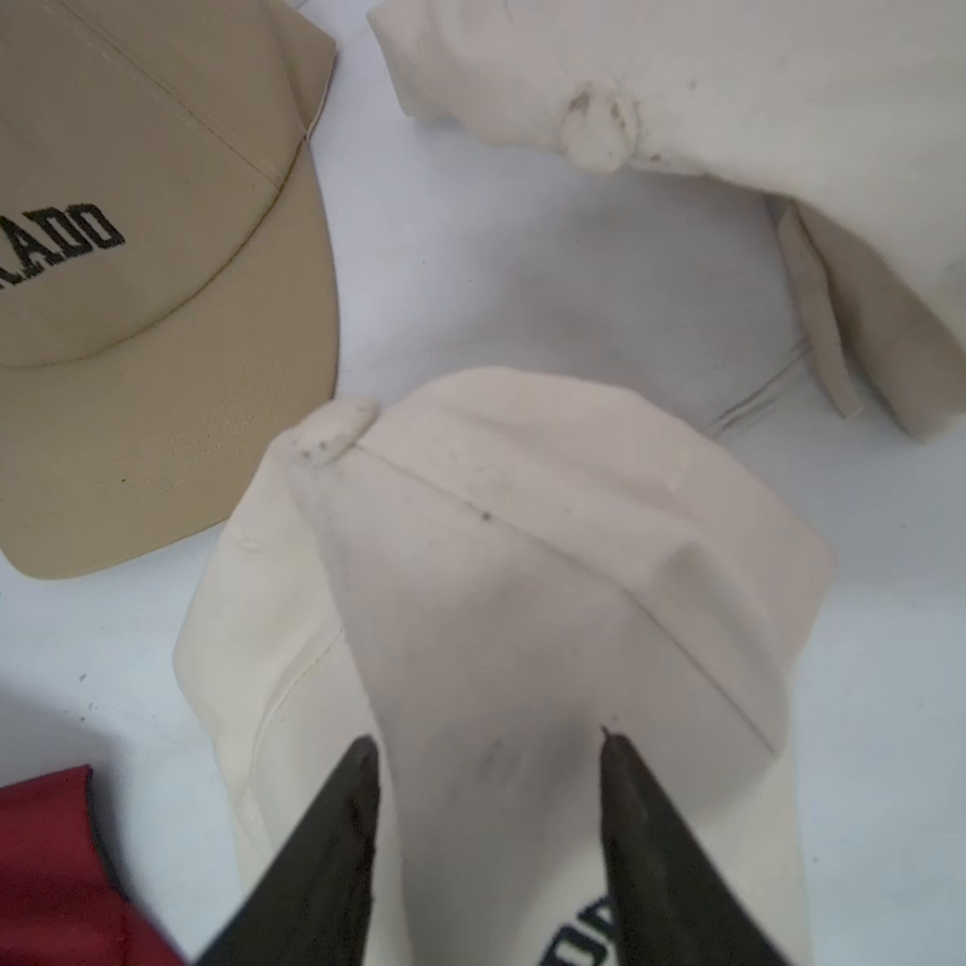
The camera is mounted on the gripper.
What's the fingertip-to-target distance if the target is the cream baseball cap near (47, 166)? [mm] 203 millimeters
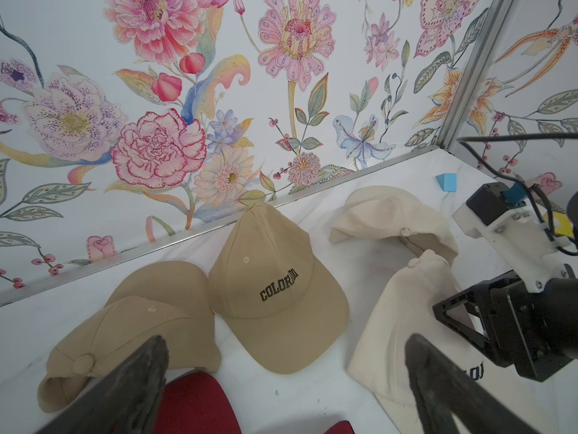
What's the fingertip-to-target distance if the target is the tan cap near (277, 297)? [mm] 261 millimeters
